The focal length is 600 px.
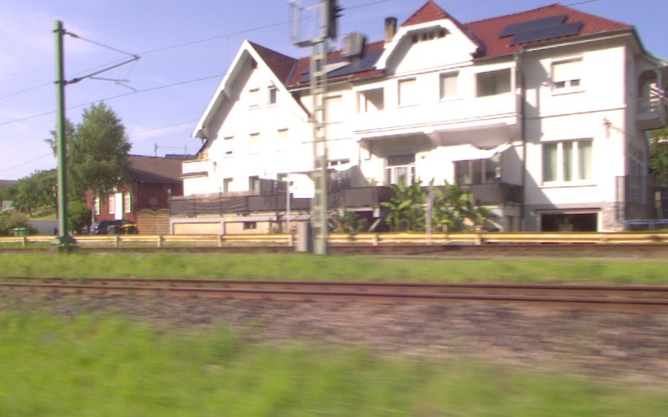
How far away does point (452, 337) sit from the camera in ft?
18.9

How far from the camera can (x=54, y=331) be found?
26.0 ft

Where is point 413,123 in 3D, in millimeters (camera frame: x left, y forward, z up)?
(-4087, 30867, 4136)

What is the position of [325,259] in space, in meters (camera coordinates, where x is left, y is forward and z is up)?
(0.19, 13.27, -1.10)

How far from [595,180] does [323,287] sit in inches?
831

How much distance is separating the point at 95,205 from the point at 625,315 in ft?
172

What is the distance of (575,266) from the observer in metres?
10.2

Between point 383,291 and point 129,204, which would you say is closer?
point 383,291

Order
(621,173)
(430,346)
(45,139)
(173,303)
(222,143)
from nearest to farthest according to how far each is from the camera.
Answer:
1. (430,346)
2. (173,303)
3. (621,173)
4. (222,143)
5. (45,139)

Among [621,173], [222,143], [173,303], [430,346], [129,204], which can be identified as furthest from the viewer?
[129,204]

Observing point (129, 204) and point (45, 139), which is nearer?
point (45, 139)

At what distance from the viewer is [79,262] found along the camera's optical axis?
1777cm

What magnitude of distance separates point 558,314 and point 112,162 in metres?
49.5

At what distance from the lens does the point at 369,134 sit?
3246cm

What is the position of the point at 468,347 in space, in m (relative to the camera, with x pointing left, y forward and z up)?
(-1.29, 5.64, -1.28)

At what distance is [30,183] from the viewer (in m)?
80.7

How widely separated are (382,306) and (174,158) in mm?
59248

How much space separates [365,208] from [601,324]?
74.7ft

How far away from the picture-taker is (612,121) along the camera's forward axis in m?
26.6

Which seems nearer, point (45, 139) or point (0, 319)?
point (0, 319)

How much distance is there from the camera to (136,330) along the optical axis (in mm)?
7450

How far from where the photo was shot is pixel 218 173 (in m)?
40.7

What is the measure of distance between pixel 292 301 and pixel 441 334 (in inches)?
98.2
